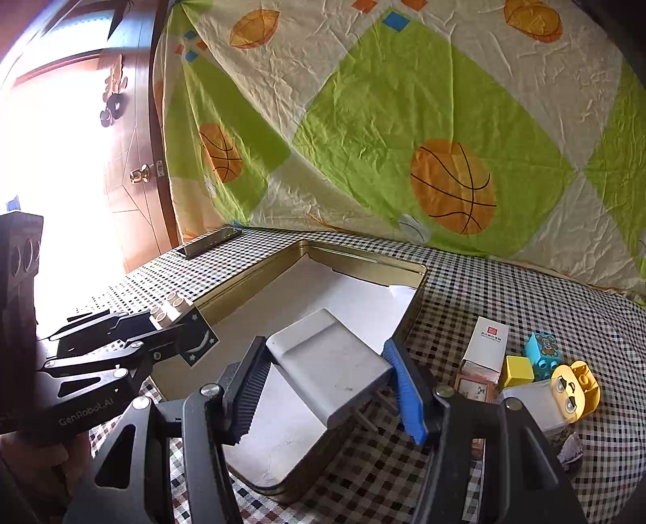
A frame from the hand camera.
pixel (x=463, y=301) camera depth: 11.9 in
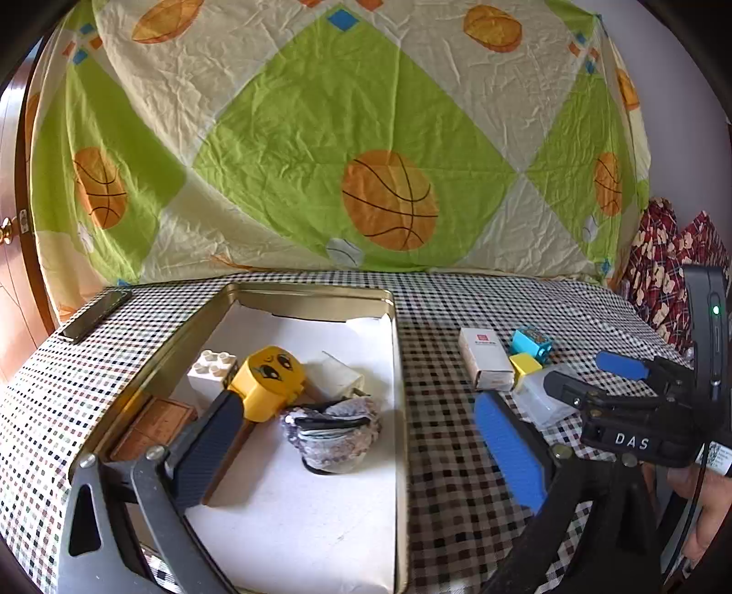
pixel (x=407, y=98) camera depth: 12.6 in
